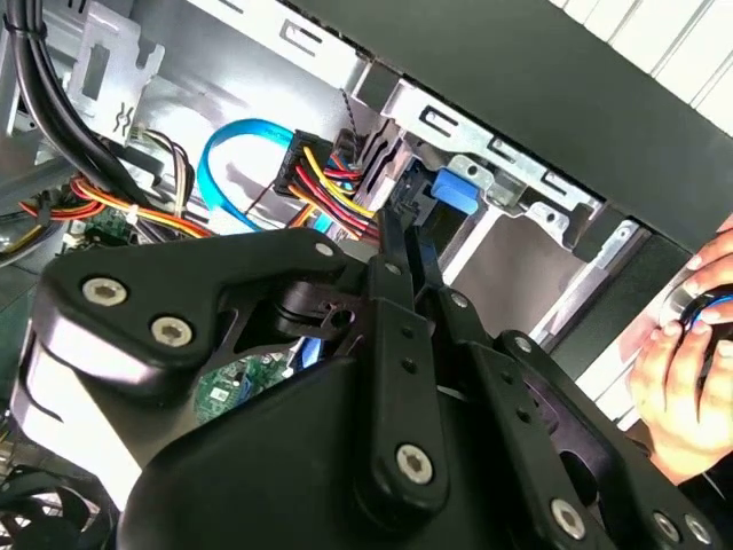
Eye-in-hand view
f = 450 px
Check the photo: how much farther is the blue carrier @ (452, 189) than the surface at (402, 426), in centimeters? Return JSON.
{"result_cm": 8.7}
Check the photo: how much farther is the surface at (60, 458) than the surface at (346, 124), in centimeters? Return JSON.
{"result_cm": 6.7}
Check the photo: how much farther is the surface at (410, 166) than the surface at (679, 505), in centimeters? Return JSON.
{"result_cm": 8.6}
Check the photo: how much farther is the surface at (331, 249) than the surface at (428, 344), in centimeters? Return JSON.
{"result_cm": 2.3}
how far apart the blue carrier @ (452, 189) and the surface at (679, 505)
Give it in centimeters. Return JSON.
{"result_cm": 10.6}
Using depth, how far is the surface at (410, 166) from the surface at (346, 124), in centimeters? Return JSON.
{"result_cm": 14.6}
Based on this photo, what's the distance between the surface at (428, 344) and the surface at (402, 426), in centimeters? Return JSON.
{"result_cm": 2.7}
